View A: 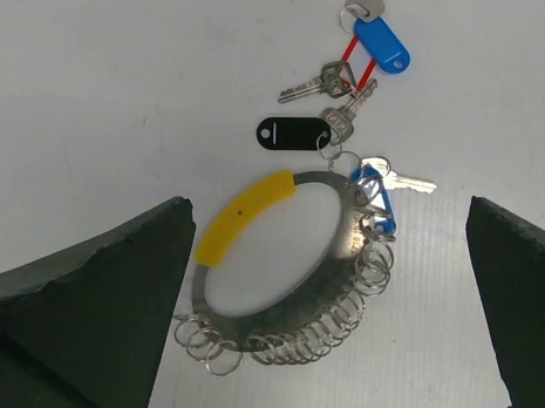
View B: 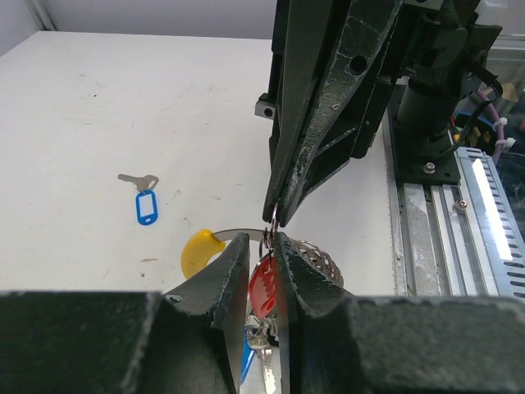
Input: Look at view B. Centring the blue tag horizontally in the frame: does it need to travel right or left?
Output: Right.
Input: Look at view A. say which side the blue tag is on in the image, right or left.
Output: Right.
